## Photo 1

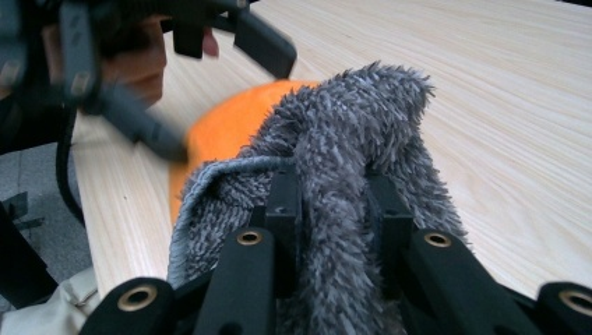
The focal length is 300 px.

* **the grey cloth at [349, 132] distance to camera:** 8.7 cm
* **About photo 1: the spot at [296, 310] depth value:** 7.4 cm
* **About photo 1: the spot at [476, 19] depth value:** 39.4 cm
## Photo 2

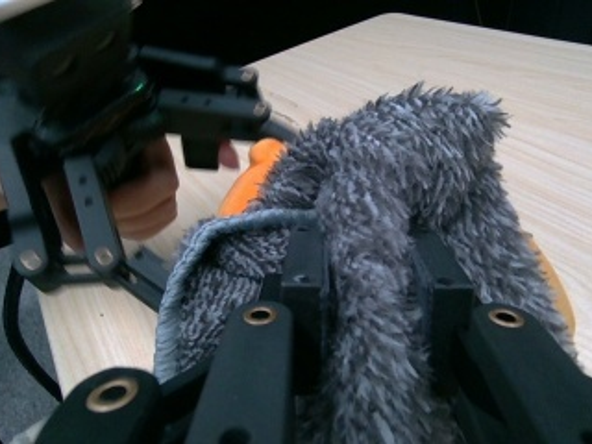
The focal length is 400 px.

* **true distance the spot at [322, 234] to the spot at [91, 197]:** 10.5 cm
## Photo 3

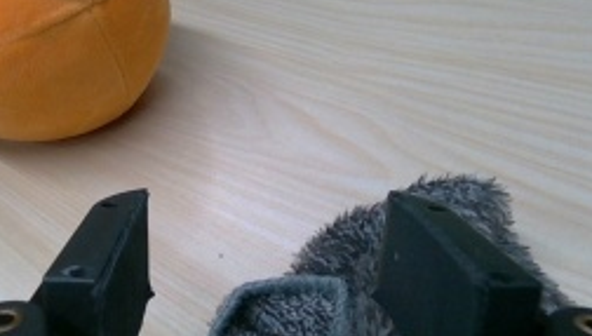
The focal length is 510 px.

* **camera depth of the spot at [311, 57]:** 27.5 cm
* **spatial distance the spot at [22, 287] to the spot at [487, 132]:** 19.8 cm
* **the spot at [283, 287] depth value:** 15.2 cm
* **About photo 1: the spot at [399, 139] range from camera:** 9.4 cm
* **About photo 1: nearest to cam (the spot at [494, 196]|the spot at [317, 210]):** The spot at [317, 210]
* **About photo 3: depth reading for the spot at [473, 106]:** 23.7 cm
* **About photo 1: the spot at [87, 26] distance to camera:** 13.6 cm
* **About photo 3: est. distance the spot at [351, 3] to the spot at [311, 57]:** 5.6 cm
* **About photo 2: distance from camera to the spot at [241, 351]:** 6.2 cm
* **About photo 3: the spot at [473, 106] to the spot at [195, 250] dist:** 13.5 cm
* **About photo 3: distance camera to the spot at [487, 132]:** 22.5 cm
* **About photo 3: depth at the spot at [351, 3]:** 30.9 cm
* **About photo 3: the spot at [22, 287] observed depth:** 18.3 cm
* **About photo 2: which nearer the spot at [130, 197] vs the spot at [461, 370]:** The spot at [461, 370]
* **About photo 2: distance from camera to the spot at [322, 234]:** 9.1 cm
